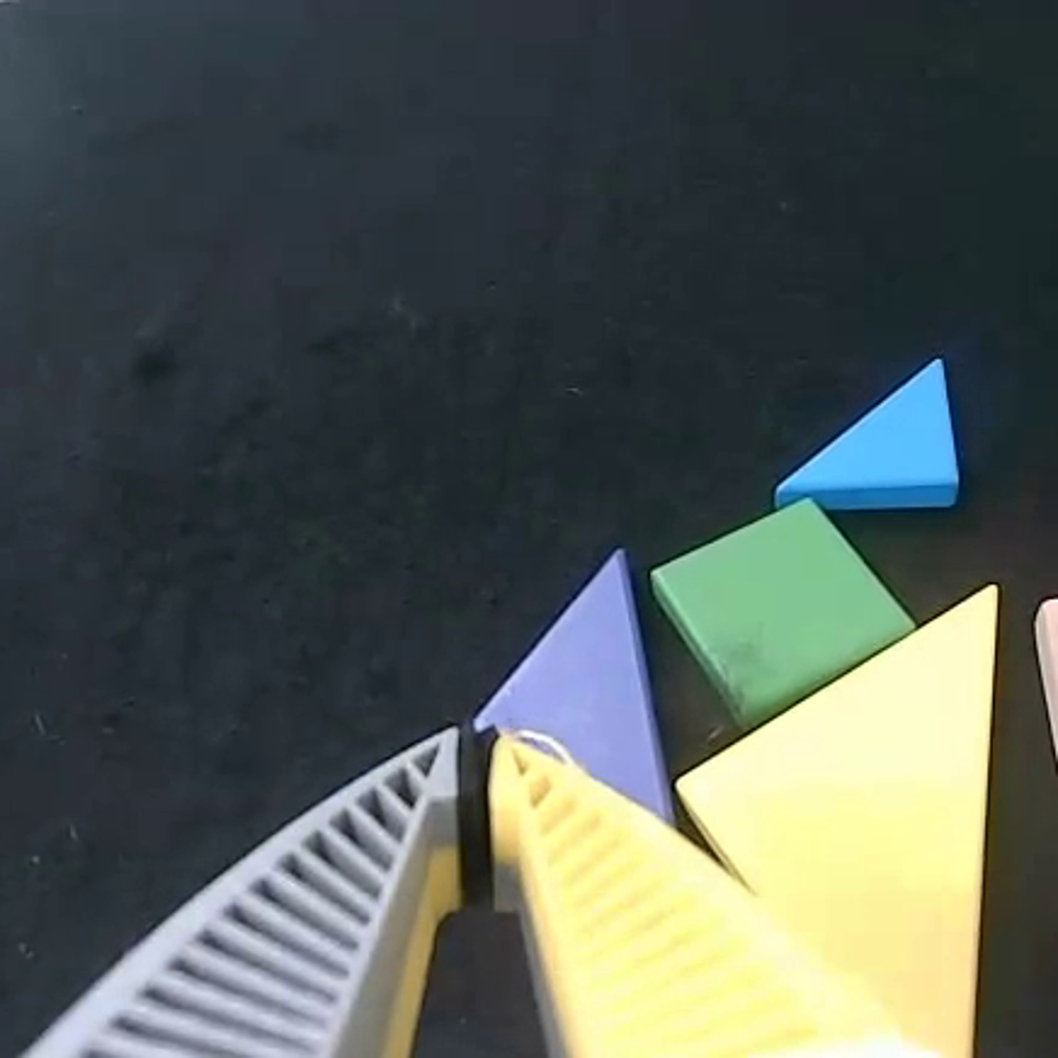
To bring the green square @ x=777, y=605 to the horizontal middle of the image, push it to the left.
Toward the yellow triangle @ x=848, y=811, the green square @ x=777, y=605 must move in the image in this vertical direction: down.
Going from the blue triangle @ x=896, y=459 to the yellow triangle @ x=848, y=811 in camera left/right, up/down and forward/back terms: 2.0 cm to the left, 6.0 cm down and 3.7 cm back.
